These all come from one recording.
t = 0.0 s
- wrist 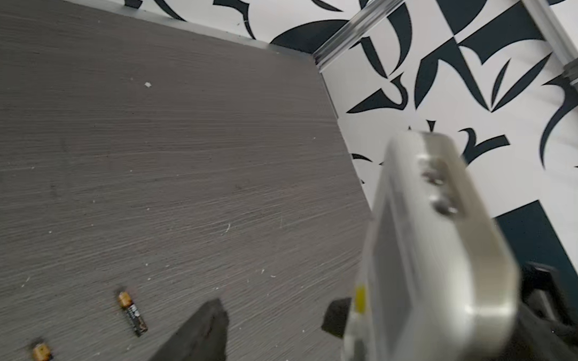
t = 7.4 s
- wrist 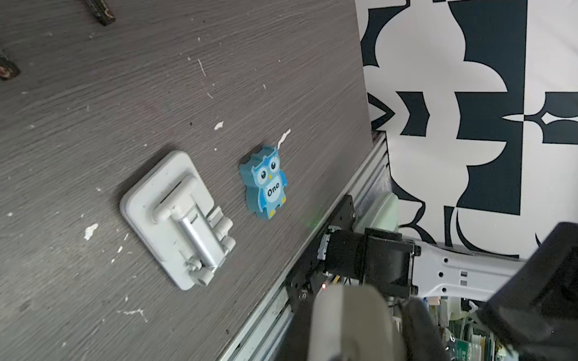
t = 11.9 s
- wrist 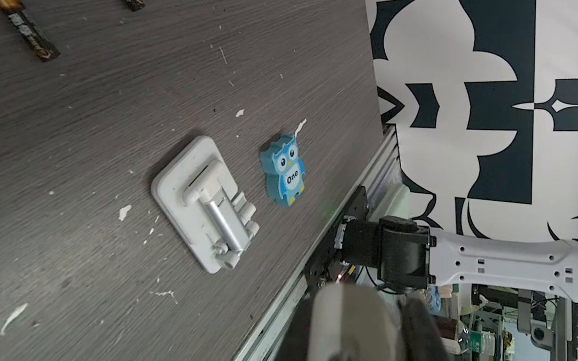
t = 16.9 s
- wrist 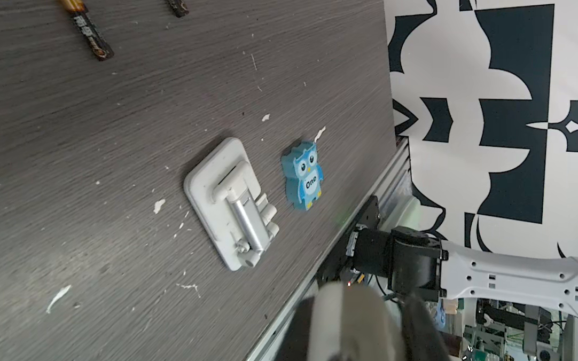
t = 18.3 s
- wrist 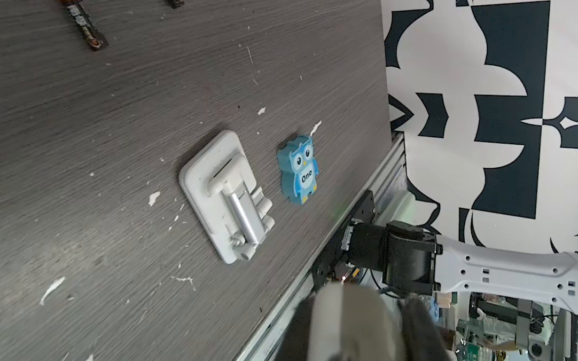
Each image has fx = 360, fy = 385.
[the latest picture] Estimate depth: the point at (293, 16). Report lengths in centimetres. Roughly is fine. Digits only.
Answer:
41
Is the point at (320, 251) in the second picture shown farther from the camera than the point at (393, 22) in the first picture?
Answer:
No
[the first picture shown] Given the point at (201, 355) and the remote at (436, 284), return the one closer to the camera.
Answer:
remote at (436, 284)
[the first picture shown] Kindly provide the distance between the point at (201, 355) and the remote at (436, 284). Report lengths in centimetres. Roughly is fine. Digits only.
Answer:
6
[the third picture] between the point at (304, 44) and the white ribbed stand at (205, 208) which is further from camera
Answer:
point at (304, 44)
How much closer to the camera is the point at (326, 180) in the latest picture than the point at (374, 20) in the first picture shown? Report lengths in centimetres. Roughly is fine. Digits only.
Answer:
22
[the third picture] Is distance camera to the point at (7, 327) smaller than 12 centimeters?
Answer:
No
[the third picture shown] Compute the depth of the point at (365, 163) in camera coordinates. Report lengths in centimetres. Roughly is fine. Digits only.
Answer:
67
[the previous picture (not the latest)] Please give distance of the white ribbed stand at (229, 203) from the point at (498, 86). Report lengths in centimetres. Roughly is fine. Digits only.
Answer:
57
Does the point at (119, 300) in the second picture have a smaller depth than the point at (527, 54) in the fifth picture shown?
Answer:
Yes
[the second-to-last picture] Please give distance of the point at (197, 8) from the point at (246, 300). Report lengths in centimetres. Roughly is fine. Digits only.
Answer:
27
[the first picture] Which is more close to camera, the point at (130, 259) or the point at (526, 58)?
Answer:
point at (130, 259)
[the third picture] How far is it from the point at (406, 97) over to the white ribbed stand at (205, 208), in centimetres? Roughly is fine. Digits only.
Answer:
54
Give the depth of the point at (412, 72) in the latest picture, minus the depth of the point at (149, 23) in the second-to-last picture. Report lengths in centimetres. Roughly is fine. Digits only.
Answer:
43
